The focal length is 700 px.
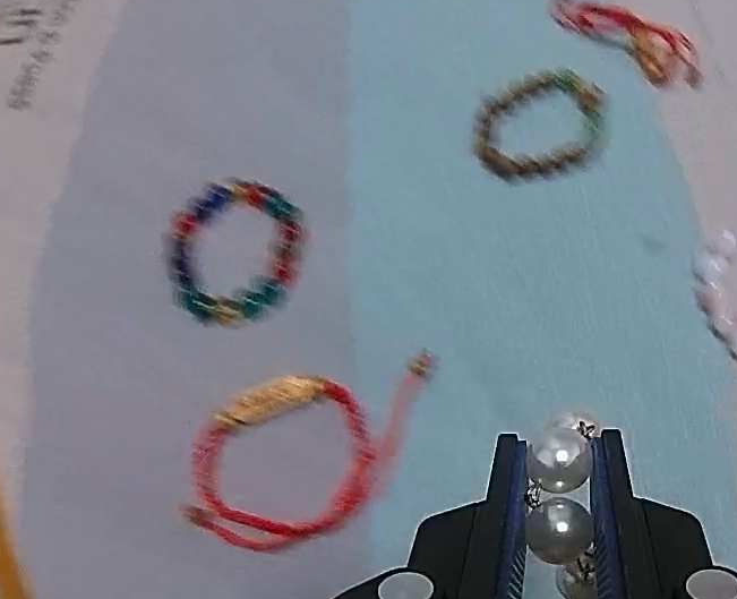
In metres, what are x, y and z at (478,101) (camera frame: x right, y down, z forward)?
(0.049, -0.093, 0.317)

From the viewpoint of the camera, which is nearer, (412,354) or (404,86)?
(412,354)

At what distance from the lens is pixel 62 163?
0.331 meters

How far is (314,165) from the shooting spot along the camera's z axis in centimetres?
30.9

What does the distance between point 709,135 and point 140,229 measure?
10.50 inches

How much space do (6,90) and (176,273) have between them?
0.649ft

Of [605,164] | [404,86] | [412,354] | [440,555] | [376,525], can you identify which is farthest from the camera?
[404,86]

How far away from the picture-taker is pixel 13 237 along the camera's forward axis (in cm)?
31.4

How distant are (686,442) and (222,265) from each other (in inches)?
7.78

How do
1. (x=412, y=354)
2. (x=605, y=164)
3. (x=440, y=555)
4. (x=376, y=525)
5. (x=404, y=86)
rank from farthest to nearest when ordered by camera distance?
1. (x=404, y=86)
2. (x=605, y=164)
3. (x=412, y=354)
4. (x=376, y=525)
5. (x=440, y=555)

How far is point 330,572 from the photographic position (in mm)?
231

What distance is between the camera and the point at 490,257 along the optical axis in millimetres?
278

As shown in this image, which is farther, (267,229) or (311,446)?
(267,229)

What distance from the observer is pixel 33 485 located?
257 mm

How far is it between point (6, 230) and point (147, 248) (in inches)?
3.52

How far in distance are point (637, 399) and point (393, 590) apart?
0.192m

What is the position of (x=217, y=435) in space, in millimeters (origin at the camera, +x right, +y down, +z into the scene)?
(-58, 50, 257)

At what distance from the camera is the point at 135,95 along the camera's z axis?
0.348 meters

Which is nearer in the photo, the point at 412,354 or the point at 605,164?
the point at 412,354

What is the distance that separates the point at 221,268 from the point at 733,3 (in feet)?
1.041

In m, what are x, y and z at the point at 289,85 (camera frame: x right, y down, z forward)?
(-0.043, -0.105, 0.336)

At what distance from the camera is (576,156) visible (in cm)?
29.3

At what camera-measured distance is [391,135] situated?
1.026ft
